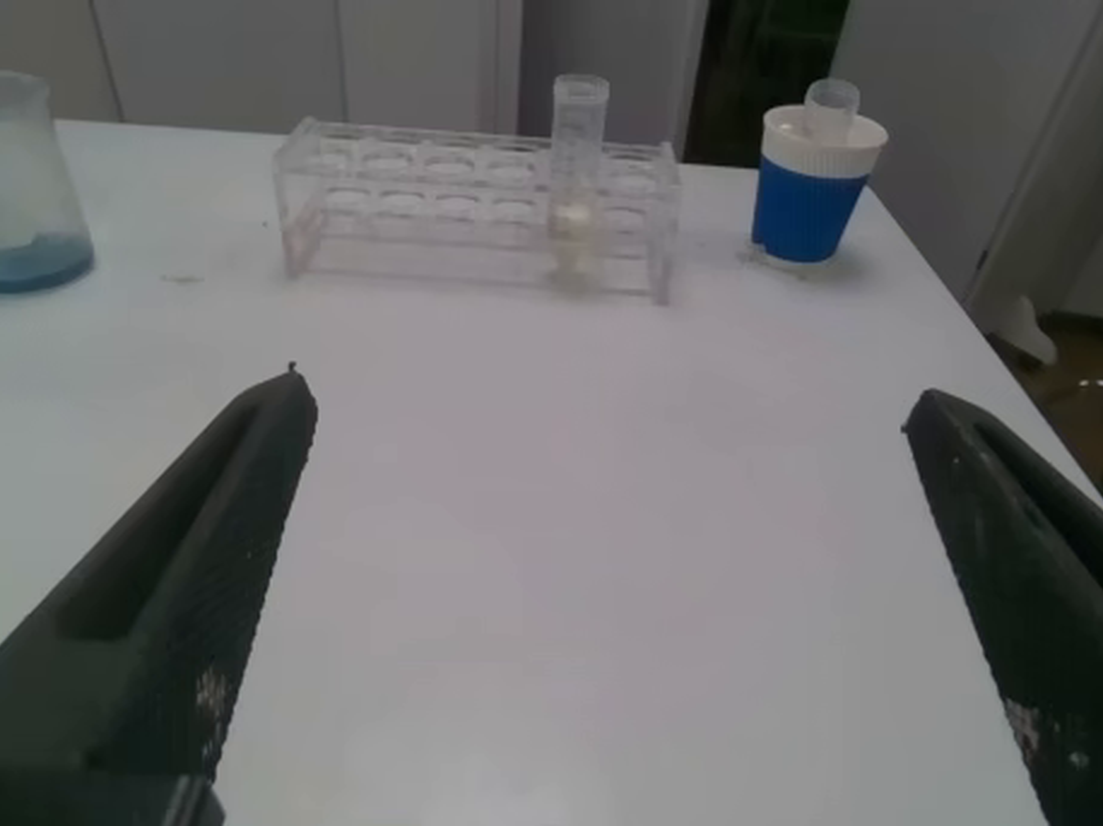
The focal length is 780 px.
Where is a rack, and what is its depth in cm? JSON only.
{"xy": [475, 205], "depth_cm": 50.5}
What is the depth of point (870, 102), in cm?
146.2
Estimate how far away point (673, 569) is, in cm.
32.3
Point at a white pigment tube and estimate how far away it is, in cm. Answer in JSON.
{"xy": [581, 177], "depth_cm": 46.5}
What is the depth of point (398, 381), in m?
0.41
